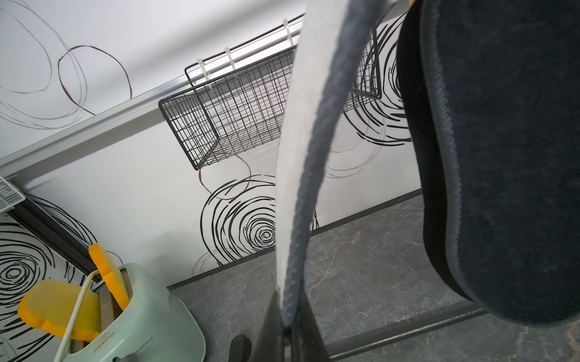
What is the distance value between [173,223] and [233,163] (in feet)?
0.74

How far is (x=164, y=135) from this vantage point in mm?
429

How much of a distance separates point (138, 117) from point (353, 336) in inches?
21.07

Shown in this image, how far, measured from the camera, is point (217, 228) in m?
0.55

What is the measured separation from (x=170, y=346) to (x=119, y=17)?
1.653 ft

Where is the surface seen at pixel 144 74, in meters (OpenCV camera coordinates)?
(-0.267, -0.189, 0.376)

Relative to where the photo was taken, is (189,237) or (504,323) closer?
(504,323)

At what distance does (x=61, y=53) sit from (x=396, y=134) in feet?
2.22

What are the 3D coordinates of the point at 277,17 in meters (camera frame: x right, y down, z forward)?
(-0.018, -0.273, 0.355)

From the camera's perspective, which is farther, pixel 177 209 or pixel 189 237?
pixel 189 237

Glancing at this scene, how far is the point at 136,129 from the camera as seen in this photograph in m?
0.41

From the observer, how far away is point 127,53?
358 millimetres

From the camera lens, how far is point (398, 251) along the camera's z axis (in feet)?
1.29

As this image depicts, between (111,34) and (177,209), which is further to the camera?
(177,209)

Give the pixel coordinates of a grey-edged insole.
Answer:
(301, 156)

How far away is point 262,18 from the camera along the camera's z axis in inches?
13.90

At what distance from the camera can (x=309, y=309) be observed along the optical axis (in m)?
0.08

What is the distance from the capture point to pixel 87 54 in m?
0.35
